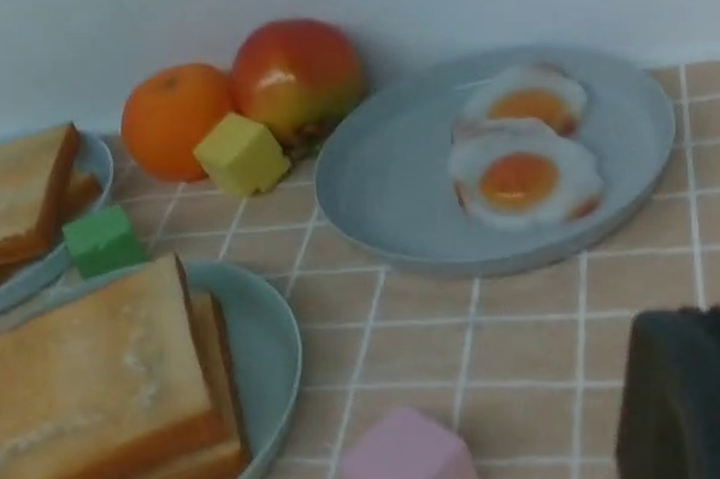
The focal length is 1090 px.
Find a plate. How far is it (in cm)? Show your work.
Location: (381, 172)
Edges: (321, 207), (674, 119)
Apparent span = √((674 − 321)² + (207 − 119)²) = 364 px
True span ≈ 18.3 cm
Distance = focal length × true span ÷ apparent span = 1090 × 18.3 ÷ 364 = 54.8 cm
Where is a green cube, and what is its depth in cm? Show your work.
Location: (102, 242)
Edges: (72, 256), (132, 231)
Apparent span = √((132 − 72)² + (256 − 231)²) = 65 px
True span ≈ 3.4 cm
Distance = focal length × true span ÷ apparent span = 1090 × 3.4 ÷ 65 = 57.0 cm
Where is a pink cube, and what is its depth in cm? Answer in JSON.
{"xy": [407, 471], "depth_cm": 39.2}
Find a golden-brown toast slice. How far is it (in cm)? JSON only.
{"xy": [81, 395], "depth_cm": 46.6}
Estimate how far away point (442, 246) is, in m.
0.540
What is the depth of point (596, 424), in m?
0.426
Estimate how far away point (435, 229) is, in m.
0.552
